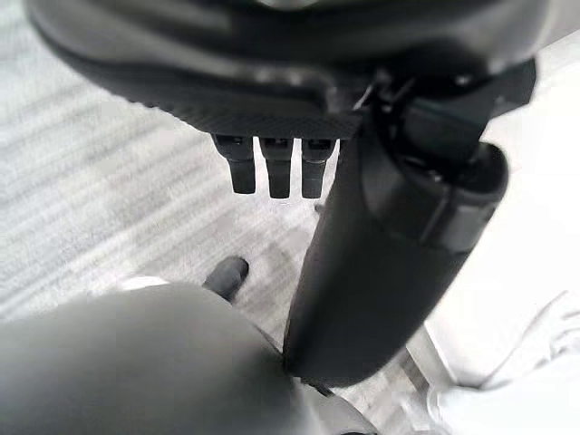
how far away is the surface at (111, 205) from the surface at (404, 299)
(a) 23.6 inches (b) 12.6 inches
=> (a)
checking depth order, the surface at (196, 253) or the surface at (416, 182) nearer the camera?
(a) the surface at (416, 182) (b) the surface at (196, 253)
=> (a)
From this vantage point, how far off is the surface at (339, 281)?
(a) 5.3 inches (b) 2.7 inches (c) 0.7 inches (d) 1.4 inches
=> (b)
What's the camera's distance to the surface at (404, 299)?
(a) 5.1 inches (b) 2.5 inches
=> (b)
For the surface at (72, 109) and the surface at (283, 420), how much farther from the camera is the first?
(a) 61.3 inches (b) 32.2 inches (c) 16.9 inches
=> (c)
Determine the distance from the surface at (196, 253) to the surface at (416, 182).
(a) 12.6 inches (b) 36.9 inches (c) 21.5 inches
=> (c)
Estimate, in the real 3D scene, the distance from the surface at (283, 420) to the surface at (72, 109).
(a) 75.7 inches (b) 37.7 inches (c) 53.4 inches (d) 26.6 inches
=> (d)
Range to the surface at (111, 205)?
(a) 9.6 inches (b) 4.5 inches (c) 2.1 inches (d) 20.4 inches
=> (d)
